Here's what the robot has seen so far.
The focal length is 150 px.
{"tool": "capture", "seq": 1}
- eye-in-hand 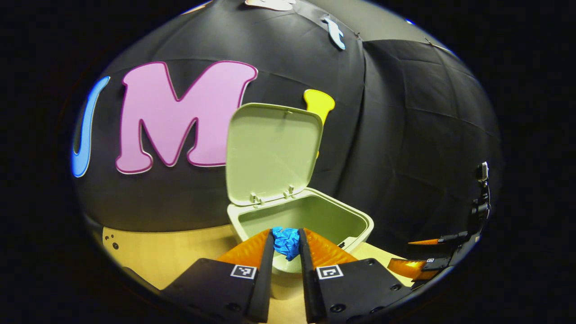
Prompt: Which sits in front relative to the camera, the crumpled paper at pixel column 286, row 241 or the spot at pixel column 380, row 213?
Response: crumpled paper at pixel column 286, row 241

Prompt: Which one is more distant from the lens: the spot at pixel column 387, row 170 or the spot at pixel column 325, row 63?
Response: spot at pixel column 387, row 170

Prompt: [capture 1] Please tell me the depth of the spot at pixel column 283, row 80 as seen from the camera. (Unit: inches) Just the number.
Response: 14.3

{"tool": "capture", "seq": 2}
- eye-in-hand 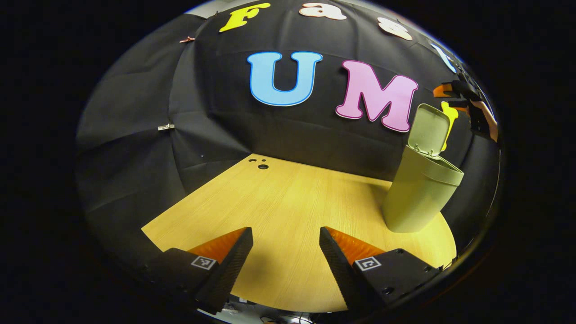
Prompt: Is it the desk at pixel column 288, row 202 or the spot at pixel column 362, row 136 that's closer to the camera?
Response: desk at pixel column 288, row 202

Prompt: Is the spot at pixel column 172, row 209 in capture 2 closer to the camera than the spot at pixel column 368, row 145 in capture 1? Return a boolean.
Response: True

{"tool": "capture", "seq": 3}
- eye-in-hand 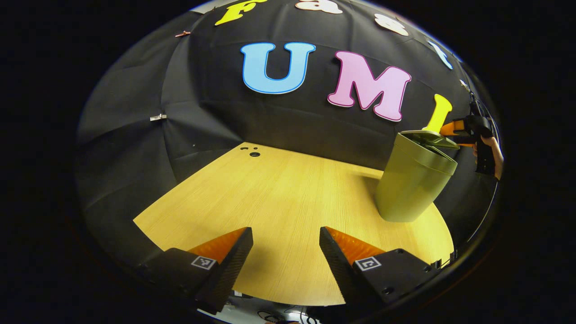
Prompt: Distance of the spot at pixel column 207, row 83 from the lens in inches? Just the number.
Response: 21.8

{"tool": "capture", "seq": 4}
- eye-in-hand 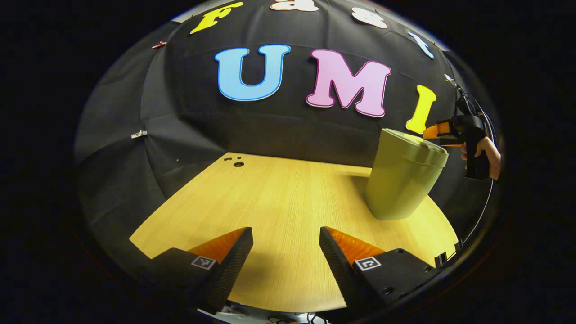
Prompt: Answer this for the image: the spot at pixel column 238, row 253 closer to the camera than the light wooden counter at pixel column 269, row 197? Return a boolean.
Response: True

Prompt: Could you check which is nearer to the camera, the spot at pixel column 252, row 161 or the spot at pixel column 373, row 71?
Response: spot at pixel column 373, row 71

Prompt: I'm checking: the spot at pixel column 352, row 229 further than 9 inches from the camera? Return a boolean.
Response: True

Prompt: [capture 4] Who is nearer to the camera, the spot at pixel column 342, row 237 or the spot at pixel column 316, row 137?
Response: spot at pixel column 342, row 237

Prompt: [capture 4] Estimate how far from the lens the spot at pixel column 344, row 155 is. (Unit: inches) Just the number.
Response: 27.2

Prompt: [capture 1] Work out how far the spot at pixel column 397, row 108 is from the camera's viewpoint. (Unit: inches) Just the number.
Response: 22.1

